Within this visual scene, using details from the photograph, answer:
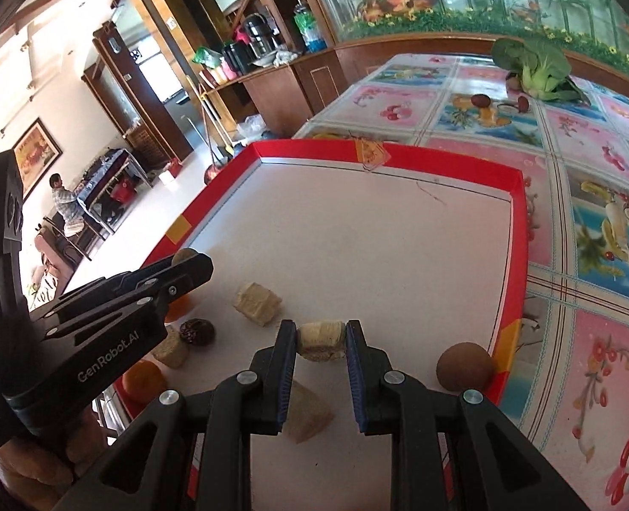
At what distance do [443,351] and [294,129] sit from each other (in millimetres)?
1633

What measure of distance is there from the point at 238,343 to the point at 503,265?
17.0cm

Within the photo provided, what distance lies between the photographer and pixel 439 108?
0.265 metres

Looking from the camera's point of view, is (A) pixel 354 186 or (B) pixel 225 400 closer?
(B) pixel 225 400

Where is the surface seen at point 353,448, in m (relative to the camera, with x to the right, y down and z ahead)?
(0.018, 0.091, 0.099)

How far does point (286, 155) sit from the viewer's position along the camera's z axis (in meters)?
0.257

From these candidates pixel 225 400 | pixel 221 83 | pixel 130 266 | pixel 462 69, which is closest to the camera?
pixel 225 400

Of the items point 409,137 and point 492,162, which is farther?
point 409,137

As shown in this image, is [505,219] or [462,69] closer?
[505,219]

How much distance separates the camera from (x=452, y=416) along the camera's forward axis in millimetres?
60

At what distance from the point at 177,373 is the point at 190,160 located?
3.437 metres

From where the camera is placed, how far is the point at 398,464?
46 mm

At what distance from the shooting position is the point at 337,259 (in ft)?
0.556

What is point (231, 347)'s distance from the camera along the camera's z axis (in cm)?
15.3

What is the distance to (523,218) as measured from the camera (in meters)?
0.115

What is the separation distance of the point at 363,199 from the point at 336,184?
32mm

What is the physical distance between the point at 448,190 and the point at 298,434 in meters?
0.185

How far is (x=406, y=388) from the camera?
0.069m

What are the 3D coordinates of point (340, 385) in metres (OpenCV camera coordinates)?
(0.013, 0.066, 0.121)

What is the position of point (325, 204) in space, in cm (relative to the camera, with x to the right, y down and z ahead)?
(0.9, -4.0, 20.4)

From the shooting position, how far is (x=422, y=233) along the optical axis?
0.527 ft

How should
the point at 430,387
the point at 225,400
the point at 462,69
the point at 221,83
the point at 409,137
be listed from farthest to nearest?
the point at 221,83 > the point at 462,69 > the point at 409,137 > the point at 430,387 > the point at 225,400

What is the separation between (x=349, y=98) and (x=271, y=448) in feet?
1.358
